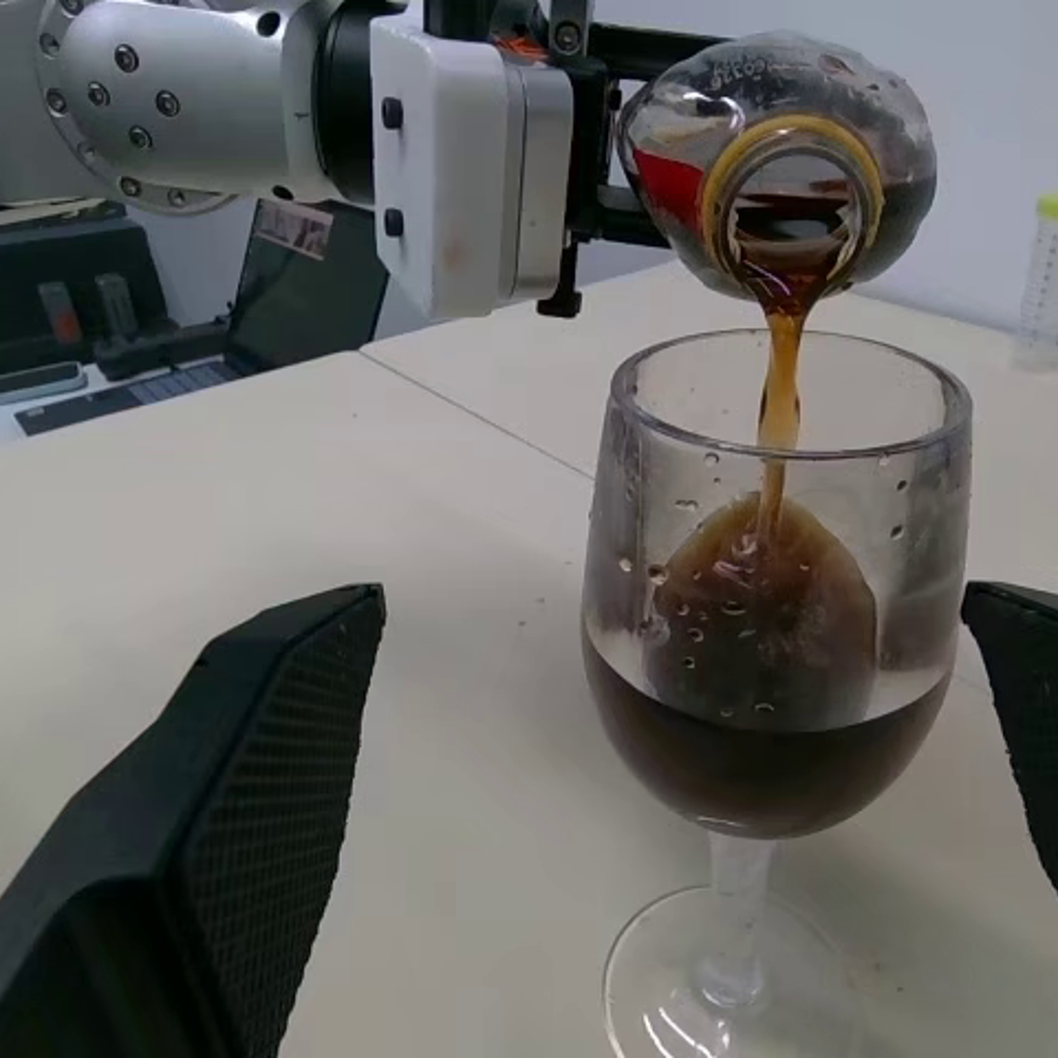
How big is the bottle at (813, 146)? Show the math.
Physical size ~ 4.6 cm
Opposite edges: (667, 237), (909, 88)
Size in pixels = sqrt((909 - 667)**2 + (237 - 88)**2) = 284 px
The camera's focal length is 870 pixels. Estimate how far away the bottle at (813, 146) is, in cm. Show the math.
Depth = focal length * physical size / size in pixels = 870 * 4.6 / 284 = 14.1 cm
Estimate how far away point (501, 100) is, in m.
0.14
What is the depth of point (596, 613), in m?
0.16
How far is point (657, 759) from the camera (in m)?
0.15
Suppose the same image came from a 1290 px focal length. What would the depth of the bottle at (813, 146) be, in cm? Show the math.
Depth = focal length * physical size / size in pixels = 1290 * 4.6 / 284 = 20.9 cm
